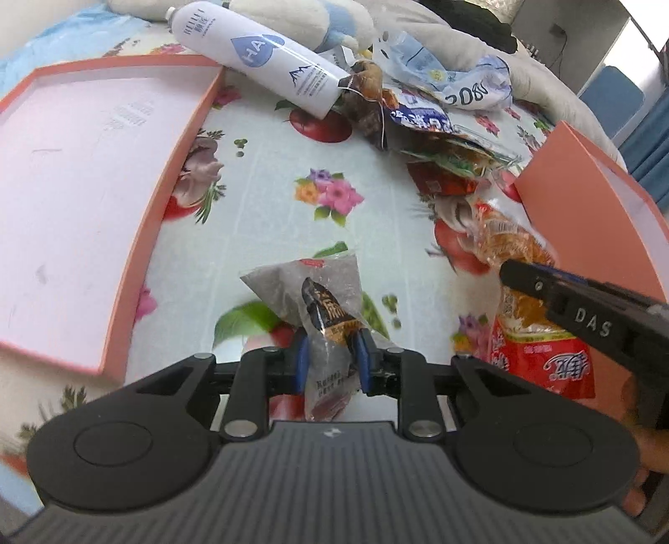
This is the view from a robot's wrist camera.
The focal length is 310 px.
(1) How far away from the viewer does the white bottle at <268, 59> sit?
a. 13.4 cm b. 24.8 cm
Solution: b
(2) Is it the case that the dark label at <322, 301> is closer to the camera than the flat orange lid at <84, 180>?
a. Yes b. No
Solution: a
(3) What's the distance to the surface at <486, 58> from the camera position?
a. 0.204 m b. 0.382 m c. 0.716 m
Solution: b
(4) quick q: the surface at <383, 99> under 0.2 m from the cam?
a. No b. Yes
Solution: a
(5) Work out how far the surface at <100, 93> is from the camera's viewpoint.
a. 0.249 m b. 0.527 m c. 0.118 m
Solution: a
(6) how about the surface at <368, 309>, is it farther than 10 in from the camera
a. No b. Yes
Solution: a
